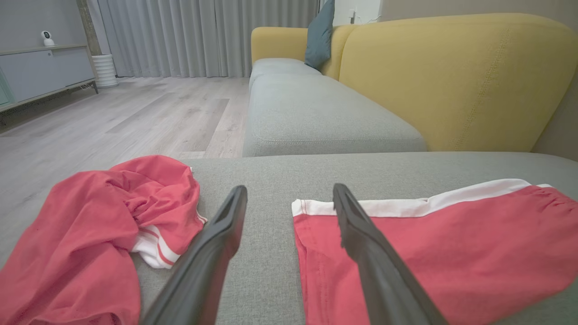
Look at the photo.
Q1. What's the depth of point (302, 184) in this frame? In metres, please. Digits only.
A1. 0.35

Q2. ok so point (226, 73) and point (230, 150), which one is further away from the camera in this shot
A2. point (226, 73)

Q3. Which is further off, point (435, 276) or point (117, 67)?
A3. point (117, 67)

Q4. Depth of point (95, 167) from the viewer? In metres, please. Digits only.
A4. 1.08

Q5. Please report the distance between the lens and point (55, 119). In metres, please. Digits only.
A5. 1.65

